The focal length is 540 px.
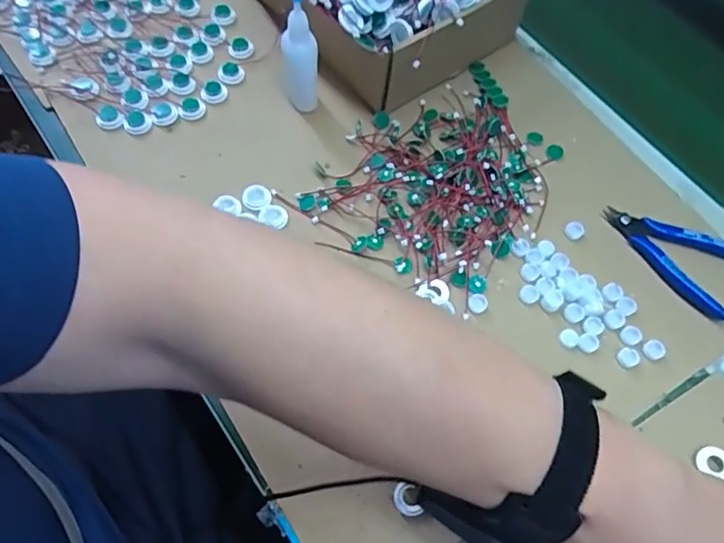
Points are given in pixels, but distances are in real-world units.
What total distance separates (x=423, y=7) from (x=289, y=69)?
0.391 ft

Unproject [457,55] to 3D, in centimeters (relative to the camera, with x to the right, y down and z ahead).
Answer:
(8.5, -18.9, 50.4)

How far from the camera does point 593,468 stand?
0.231m

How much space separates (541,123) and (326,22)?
208mm

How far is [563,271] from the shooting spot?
1.409 feet

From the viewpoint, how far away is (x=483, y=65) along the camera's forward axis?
534 mm

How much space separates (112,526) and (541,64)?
572 millimetres

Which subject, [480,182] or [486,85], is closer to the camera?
[480,182]

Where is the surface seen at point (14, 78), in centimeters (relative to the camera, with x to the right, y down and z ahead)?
(-29.4, -16.1, 47.4)

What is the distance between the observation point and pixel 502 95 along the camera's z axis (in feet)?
1.673

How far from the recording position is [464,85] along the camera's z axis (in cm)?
53.2

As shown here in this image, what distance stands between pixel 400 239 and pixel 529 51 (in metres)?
0.268

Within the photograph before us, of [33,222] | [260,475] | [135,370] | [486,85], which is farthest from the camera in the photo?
[486,85]

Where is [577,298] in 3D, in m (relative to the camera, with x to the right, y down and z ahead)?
(0.165, 0.022, 0.416)

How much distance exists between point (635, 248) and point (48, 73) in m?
0.528

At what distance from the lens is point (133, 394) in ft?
1.577

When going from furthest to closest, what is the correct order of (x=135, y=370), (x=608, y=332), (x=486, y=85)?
(x=486, y=85)
(x=608, y=332)
(x=135, y=370)

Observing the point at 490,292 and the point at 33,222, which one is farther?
the point at 490,292

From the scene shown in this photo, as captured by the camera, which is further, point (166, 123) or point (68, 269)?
point (166, 123)

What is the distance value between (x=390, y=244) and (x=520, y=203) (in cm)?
11.7

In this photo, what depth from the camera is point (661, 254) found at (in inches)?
17.40

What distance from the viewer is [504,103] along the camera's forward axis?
1.669 ft

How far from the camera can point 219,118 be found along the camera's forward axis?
19.43 inches
